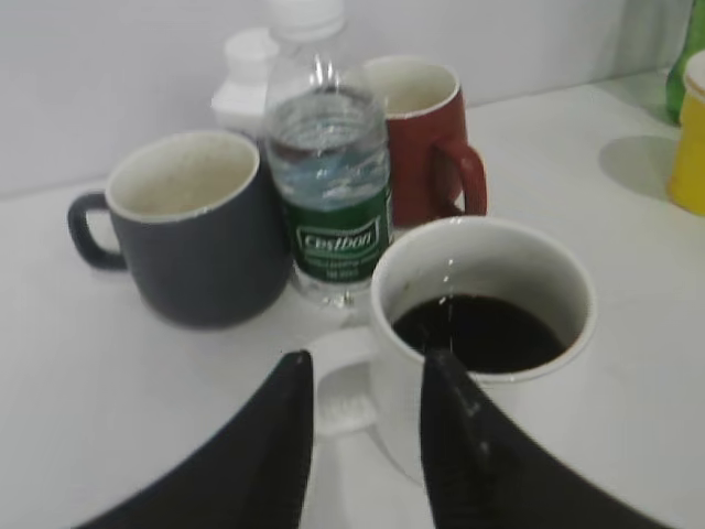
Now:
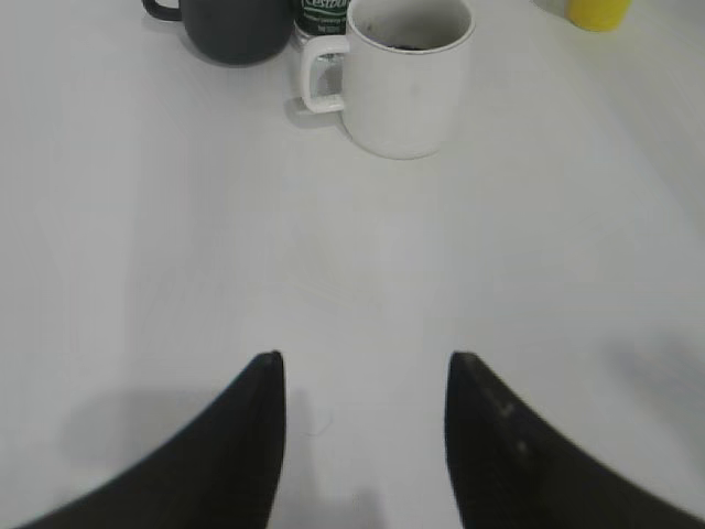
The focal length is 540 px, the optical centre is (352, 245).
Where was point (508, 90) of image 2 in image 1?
[626, 335]
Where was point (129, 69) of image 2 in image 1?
[56, 349]
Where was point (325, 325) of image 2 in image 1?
out of view
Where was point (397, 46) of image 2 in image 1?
[450, 302]
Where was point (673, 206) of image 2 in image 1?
out of view
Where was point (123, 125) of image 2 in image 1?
[31, 461]
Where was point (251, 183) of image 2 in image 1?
out of view
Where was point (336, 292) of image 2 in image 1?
out of view
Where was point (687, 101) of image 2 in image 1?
out of view
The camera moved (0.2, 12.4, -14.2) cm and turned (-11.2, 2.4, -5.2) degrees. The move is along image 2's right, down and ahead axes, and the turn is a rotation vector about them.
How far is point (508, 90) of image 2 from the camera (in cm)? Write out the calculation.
Match in image 1: (626, 335)
Lens distortion: small
Corrected for the turn = (626, 335) rotated by (11.2, -2.4, 5.2) degrees = (590, 251)
Disparity in y = 251 - 90 = 161 px
Pixels from centre = 251 - 245 = 6 px
Depth = (focal length * move down - pixels from centre * move ahead) / disparity = (540 * 12.4 - 6 * (-14.2)) / 161 = (6696 - (-85.2)) / 161 = 6781.2 / 161 = 42.1 cm
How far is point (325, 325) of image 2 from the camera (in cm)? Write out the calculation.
Match in image 1: out of view, so can't triangulate
Depth by eye ≈ 30.9 cm
